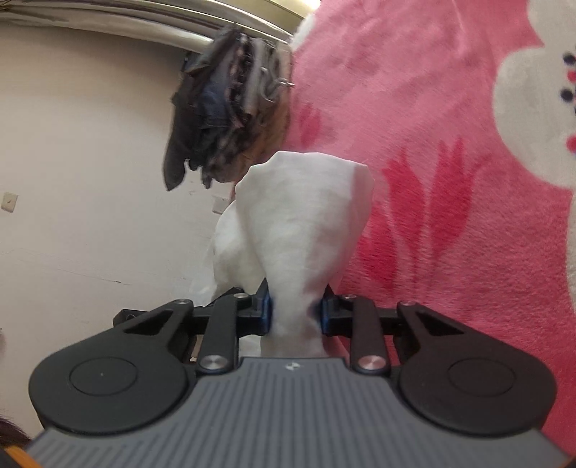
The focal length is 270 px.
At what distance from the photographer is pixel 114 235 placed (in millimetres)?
1006

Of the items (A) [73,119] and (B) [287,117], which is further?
(A) [73,119]

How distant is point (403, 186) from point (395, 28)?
0.195 meters

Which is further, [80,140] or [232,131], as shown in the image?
[80,140]

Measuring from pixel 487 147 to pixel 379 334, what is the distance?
14.6 cm

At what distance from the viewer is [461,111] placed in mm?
157

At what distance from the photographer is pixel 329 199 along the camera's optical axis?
121mm

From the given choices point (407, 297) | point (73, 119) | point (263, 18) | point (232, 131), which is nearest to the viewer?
point (407, 297)

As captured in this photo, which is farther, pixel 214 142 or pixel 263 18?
pixel 263 18

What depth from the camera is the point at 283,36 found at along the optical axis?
1.328 m

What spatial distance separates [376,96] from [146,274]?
1146 millimetres

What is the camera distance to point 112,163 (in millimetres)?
1060

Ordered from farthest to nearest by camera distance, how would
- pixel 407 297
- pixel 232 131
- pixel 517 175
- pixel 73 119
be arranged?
pixel 73 119
pixel 232 131
pixel 407 297
pixel 517 175

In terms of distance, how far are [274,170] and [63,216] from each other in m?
1.249

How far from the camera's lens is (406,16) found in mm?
215

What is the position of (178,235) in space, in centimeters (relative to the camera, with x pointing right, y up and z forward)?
(-53.4, -6.0, 117.5)

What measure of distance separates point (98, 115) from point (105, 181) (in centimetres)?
39.1

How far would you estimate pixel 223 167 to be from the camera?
482mm

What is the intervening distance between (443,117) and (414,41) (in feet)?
0.352

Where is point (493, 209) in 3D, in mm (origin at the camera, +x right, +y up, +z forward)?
(118, 8, 126)

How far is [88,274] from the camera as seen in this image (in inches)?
35.18

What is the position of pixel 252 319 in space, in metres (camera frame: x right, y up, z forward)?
(-0.015, -0.035, 0.092)

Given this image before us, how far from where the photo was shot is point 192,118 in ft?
1.155
